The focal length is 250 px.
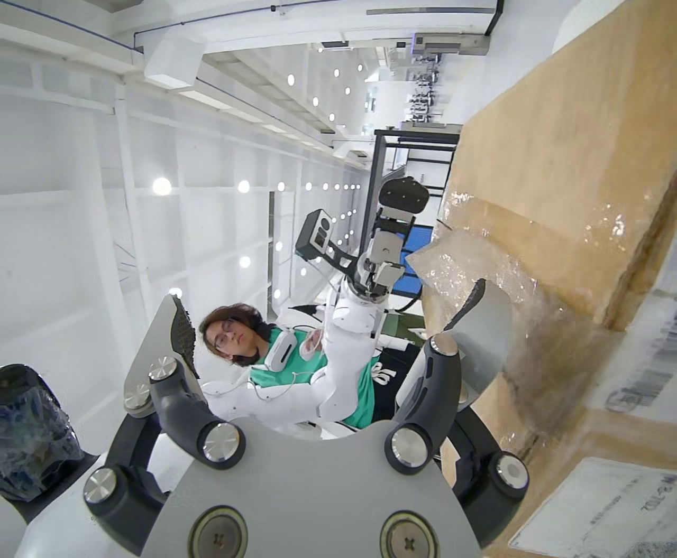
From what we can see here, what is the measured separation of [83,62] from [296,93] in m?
3.05

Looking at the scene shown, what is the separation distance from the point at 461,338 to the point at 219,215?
4619 mm

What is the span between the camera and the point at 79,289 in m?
2.90

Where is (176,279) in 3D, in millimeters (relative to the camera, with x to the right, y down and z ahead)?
(-2190, 106, 3824)

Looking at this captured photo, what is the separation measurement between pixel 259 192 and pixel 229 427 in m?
5.18

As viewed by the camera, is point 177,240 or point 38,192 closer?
point 38,192

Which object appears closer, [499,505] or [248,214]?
[499,505]

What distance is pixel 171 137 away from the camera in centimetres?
346.5

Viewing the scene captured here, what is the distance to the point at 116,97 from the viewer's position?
2.88 m

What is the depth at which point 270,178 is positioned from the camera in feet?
16.51

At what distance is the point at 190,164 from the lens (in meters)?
3.73

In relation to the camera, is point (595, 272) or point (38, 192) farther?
point (38, 192)

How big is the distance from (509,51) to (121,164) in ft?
15.15

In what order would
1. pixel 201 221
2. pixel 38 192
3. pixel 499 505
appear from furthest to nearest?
pixel 201 221 → pixel 38 192 → pixel 499 505

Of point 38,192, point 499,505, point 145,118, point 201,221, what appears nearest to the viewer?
point 499,505

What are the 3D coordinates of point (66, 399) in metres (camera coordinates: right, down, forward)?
(-3.025, 1.500, 2.876)

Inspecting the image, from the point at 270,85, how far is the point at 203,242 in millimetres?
2860

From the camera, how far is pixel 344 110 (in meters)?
5.47

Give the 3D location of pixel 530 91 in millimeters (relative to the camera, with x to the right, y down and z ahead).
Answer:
(109, -95, 121)

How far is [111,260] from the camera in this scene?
313.2 cm

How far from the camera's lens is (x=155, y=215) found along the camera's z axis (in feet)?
11.34

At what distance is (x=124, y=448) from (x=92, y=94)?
4.18 m

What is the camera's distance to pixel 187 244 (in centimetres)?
387.5
